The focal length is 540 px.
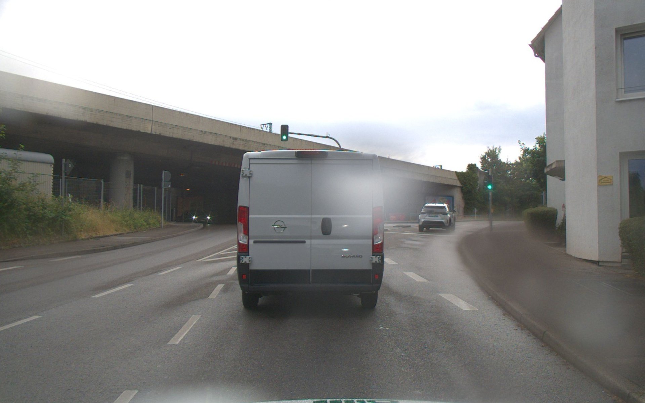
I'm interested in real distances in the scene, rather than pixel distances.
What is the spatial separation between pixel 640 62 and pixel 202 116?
30.2 metres

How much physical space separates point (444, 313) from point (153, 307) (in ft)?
13.9

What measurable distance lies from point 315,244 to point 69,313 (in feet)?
11.9

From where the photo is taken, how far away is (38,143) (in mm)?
33446

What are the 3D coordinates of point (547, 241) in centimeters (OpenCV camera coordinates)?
(799, 150, 1973)

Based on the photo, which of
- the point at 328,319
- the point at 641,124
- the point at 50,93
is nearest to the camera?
the point at 328,319

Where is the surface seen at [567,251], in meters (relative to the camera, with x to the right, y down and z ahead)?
(6.83, 1.44, 15.46)

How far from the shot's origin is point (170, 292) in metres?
9.47

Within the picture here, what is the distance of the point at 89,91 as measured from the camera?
31.5 m

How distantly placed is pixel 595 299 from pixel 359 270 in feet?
12.1

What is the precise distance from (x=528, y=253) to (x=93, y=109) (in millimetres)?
25977

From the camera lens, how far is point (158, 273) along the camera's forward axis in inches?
472

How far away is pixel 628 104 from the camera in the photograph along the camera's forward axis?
1228cm

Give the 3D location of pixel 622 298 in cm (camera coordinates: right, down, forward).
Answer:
(435, 141, 801)

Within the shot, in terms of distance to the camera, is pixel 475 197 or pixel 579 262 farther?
pixel 475 197

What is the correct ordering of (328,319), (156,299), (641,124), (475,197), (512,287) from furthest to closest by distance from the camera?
(475,197), (641,124), (512,287), (156,299), (328,319)

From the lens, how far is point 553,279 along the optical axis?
1016cm

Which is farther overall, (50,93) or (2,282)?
(50,93)

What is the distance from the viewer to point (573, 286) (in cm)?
935

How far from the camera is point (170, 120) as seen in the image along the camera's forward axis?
117 feet

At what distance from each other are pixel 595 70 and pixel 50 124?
29.5 meters

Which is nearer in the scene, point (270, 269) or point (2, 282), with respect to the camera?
point (270, 269)

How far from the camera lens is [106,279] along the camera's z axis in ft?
35.9
